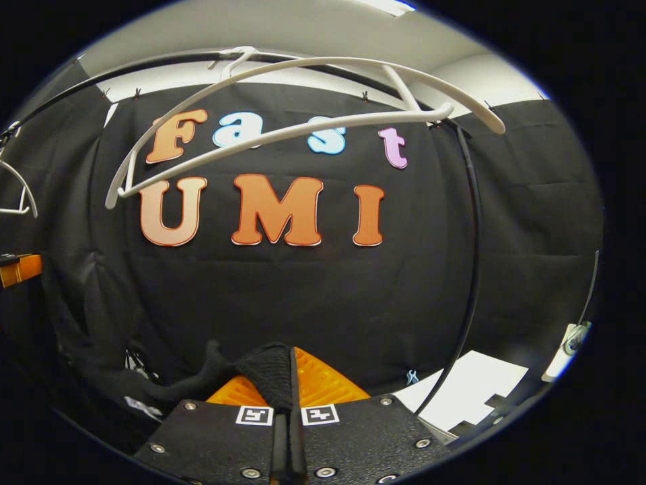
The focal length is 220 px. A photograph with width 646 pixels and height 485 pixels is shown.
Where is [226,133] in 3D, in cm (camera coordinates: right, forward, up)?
(-42.0, 81.0, 58.3)

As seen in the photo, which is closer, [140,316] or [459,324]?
[140,316]

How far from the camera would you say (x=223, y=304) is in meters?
0.80

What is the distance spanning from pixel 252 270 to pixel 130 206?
2.236 ft

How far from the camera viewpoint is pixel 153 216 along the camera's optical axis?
0.70 meters

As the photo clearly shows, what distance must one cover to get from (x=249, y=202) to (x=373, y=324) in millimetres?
918

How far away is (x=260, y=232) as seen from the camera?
33.69 inches

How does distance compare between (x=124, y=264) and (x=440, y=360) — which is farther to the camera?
(x=440, y=360)

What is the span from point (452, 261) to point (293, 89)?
1460 mm

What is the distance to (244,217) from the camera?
0.82 m

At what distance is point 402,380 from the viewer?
1.16m

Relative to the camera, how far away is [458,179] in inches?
43.36

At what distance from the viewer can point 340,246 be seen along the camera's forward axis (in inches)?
38.89

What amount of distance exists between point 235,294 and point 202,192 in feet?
1.66

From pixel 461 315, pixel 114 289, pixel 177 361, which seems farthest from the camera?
pixel 461 315

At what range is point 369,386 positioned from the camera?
42.53 inches

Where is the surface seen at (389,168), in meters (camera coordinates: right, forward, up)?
(0.380, 1.081, 0.454)

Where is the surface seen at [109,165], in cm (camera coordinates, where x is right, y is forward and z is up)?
(-98.8, 57.9, 44.7)

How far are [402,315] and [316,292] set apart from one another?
0.56m

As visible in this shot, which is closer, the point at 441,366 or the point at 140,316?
the point at 140,316

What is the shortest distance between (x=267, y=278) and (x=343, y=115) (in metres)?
1.05

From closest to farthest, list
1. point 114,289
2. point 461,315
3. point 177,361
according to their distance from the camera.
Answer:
point 114,289
point 177,361
point 461,315

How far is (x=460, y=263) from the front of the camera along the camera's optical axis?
3.583 feet
